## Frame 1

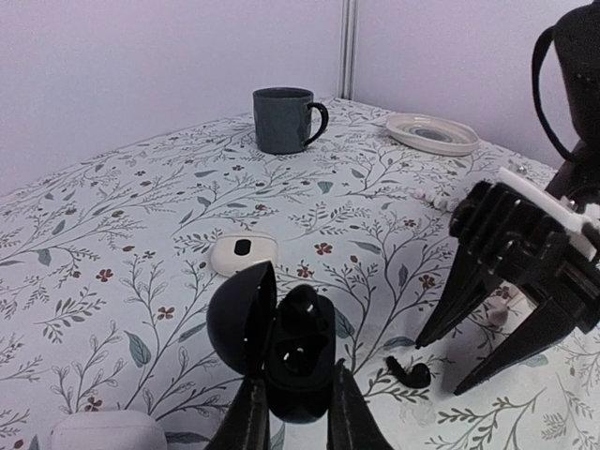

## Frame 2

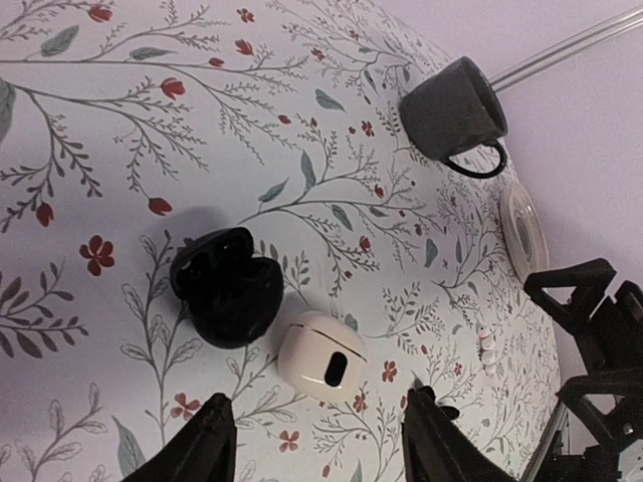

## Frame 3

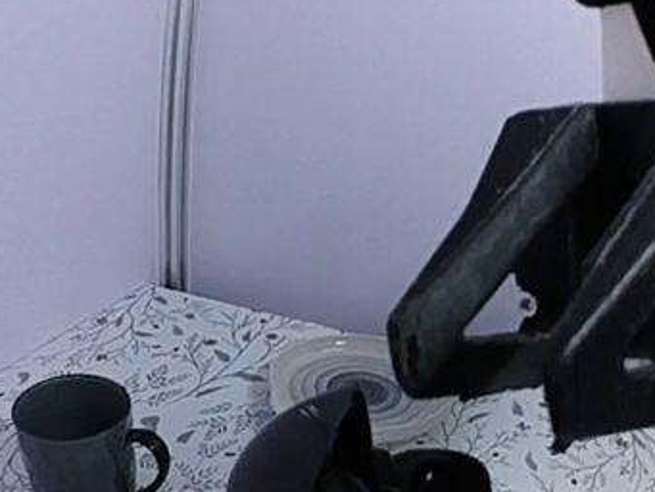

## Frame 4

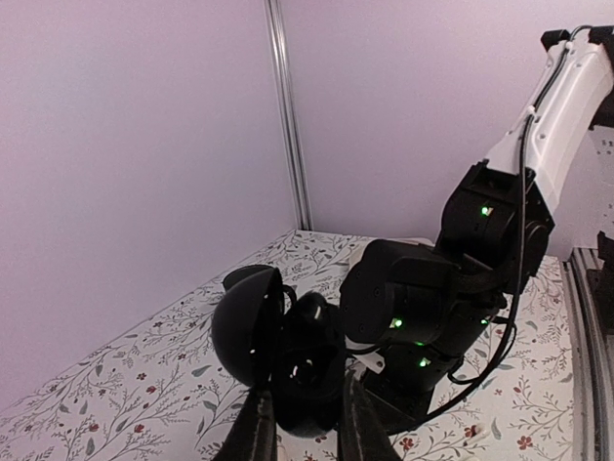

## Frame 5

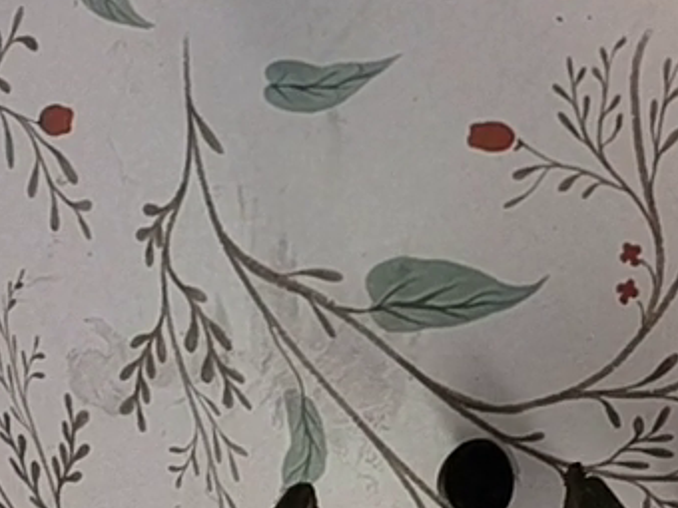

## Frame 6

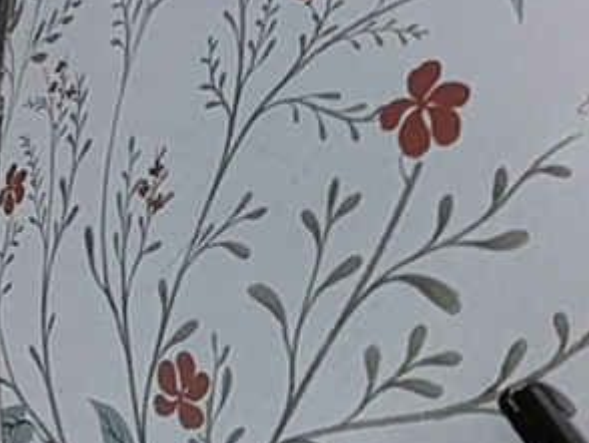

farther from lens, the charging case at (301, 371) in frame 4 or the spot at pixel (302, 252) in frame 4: spot at pixel (302, 252) in frame 4
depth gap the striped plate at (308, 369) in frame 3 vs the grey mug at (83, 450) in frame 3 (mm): 263
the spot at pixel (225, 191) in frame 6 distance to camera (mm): 151
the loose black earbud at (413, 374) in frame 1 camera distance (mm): 171
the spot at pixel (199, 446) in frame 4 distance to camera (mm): 318
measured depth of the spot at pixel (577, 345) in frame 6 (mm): 104
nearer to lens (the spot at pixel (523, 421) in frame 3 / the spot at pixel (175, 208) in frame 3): spot at pixel (523, 421) in frame 3
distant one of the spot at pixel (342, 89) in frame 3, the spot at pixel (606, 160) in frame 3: spot at pixel (342, 89) in frame 3
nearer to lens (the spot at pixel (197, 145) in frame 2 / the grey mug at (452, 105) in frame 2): spot at pixel (197, 145) in frame 2
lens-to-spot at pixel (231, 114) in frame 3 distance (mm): 834
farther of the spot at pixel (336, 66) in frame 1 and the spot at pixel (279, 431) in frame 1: spot at pixel (336, 66) in frame 1
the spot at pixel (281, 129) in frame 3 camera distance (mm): 813
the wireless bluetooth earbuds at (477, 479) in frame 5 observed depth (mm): 122
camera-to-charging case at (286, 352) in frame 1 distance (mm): 87
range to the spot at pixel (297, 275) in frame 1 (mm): 255
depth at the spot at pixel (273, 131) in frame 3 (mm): 817
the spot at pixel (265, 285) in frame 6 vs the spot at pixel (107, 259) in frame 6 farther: spot at pixel (107, 259) in frame 6
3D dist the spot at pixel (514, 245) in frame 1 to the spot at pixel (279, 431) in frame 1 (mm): 147
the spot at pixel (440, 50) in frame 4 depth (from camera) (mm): 611
